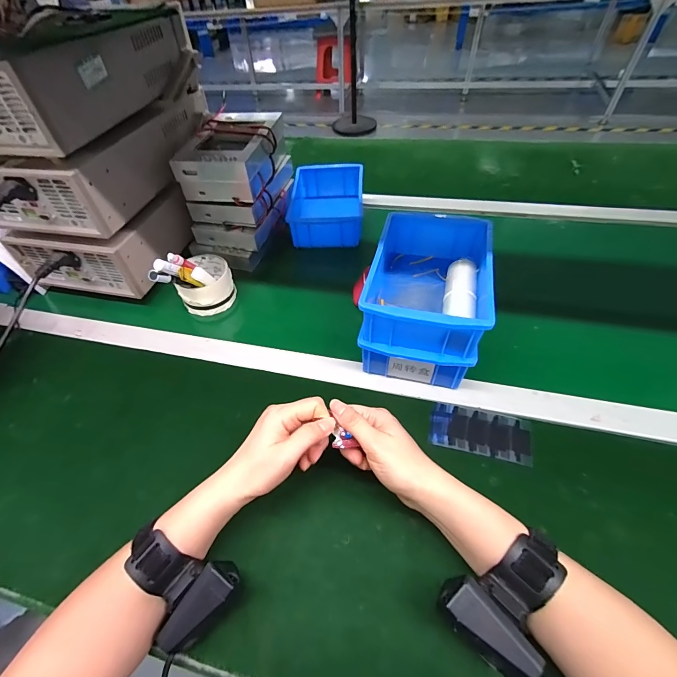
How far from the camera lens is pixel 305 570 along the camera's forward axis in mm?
318

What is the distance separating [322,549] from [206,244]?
0.529 metres

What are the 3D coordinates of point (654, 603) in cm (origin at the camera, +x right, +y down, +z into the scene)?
(27.3, 23.0, 31.2)

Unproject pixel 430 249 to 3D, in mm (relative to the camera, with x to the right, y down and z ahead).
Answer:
(129, -126, 517)

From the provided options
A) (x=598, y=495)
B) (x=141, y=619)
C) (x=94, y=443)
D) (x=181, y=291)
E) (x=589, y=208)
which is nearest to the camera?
(x=141, y=619)

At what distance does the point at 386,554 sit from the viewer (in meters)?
0.327

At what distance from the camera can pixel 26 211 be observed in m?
0.491

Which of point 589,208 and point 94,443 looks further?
point 589,208

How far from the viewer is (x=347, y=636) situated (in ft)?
0.945

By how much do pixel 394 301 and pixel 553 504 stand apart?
27.9cm

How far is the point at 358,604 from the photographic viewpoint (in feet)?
0.989

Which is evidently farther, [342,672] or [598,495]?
[598,495]

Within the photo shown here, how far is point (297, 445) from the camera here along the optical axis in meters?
0.303

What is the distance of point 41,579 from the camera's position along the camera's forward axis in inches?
12.22

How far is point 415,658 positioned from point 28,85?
636mm

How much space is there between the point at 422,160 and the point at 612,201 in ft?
1.351

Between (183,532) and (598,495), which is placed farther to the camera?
(598,495)

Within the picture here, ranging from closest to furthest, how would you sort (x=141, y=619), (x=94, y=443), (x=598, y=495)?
(x=141, y=619)
(x=598, y=495)
(x=94, y=443)

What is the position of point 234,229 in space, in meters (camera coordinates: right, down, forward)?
(-0.179, -0.186, 0.603)

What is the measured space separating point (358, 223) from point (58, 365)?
525 mm

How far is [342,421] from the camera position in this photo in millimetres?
321

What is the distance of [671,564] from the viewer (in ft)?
1.073

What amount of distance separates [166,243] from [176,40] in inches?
12.23
